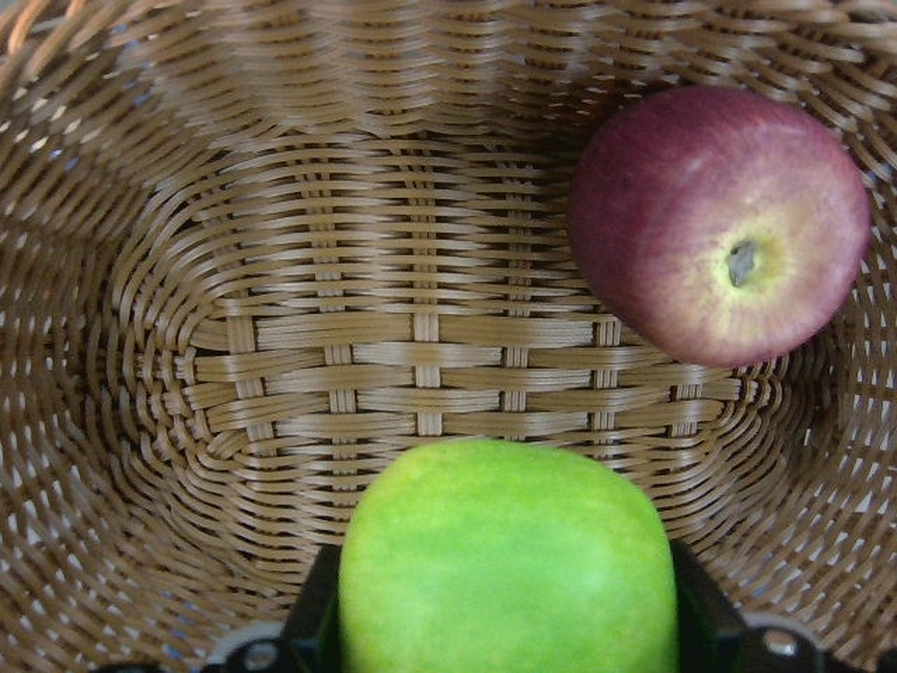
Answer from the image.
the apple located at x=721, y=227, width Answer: Approximately 7.9 centimeters.
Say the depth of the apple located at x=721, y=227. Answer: Approximately 16.3 centimeters.
